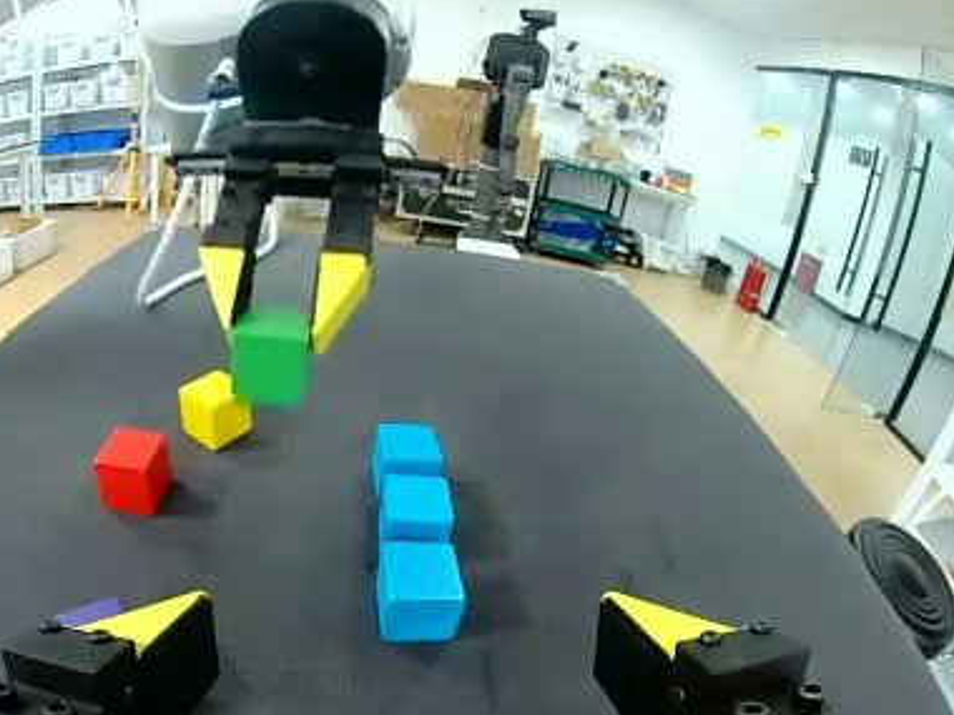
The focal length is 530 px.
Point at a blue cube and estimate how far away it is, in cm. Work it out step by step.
Position in the image: (418, 578)
Edge pixels: (377, 592), (463, 592)
Apparent size = 463 − 377 = 86 px
Real size ≈ 3.2 cm
Depth = focal length × real size / apparent size = 530 × 3.2 / 86 = 19.7 cm
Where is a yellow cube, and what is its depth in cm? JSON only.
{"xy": [217, 420], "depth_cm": 27.7}
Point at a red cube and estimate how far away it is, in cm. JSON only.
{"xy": [134, 460], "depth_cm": 22.2}
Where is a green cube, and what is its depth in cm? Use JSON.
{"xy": [272, 334], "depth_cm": 18.9}
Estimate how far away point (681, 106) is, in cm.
371.3
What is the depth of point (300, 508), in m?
0.260
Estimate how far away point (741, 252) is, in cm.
415.5
